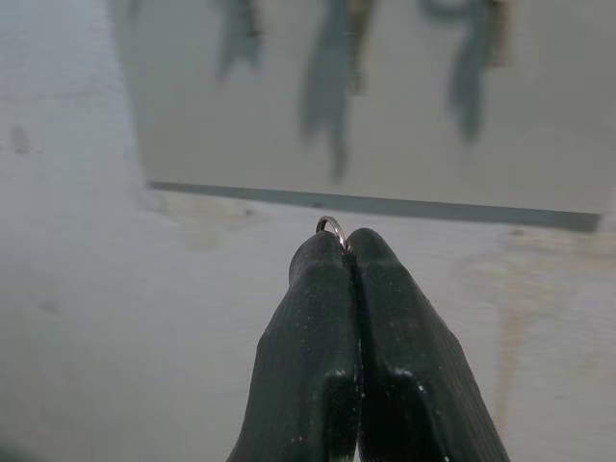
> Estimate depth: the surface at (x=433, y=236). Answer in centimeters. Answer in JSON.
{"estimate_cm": 22.8}
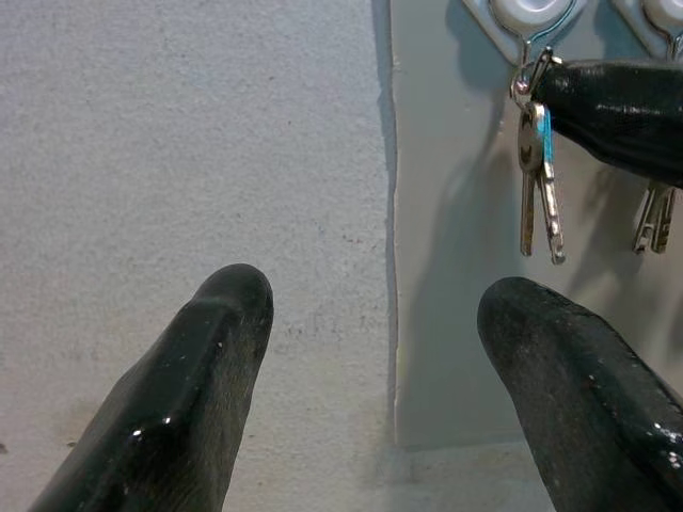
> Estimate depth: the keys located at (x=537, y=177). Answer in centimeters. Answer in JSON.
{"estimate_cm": 15.7}
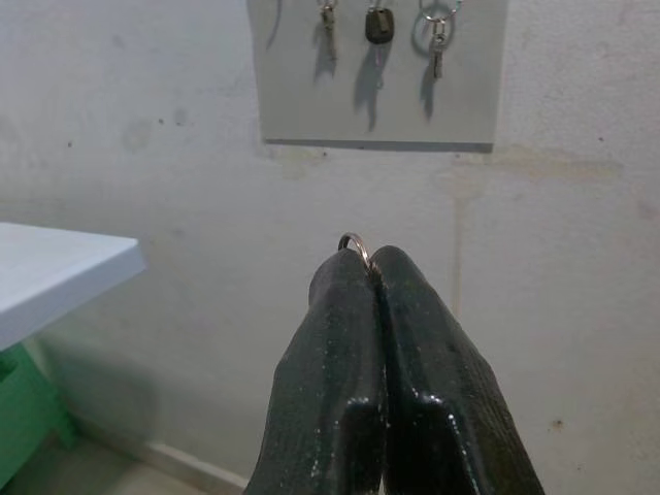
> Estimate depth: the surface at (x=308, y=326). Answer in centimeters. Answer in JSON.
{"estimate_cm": 6.9}
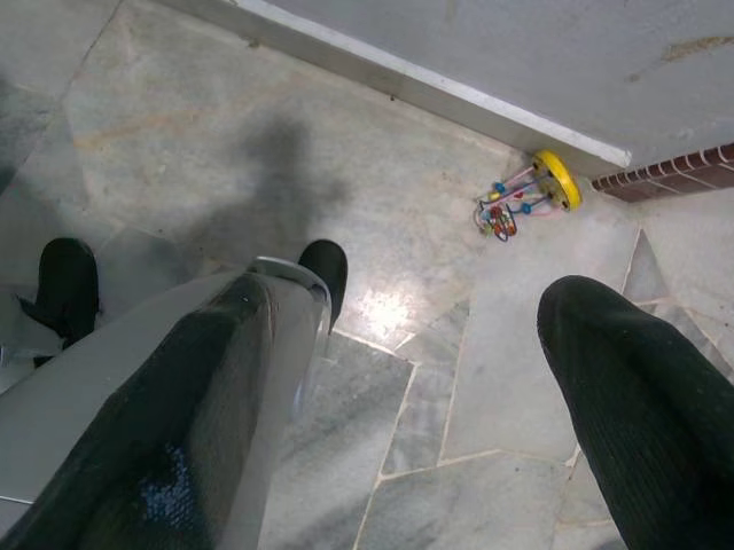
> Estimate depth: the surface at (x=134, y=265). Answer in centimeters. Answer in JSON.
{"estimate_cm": 63.0}
